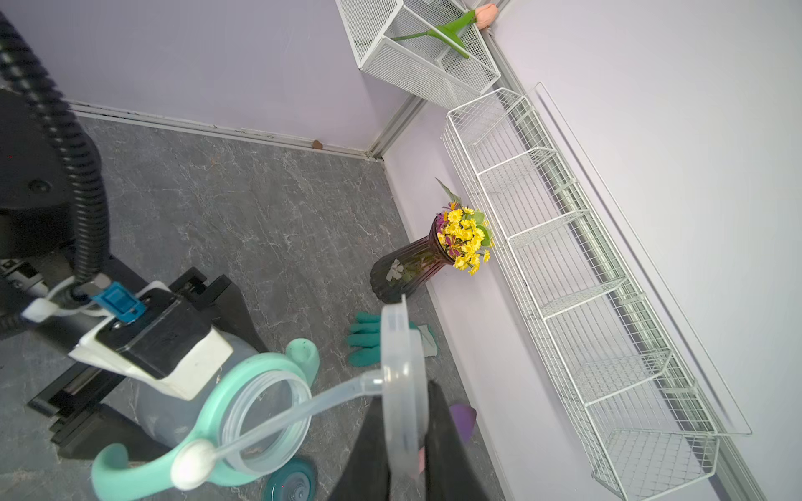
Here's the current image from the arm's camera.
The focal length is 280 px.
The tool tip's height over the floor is 40.1 centimeters.
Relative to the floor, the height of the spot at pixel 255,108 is 4.1 centimeters.
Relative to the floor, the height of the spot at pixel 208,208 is 0.0 centimeters.
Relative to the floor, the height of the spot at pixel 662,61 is 55.3 centimeters.
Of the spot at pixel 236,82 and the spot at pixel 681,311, the spot at pixel 681,311 is higher.
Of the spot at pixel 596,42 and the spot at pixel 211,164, the spot at pixel 596,42 is higher.
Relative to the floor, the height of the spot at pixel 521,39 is 42.6 centimeters.
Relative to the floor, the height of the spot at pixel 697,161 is 52.2 centimeters.
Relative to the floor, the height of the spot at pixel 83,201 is 35.0 centimeters.
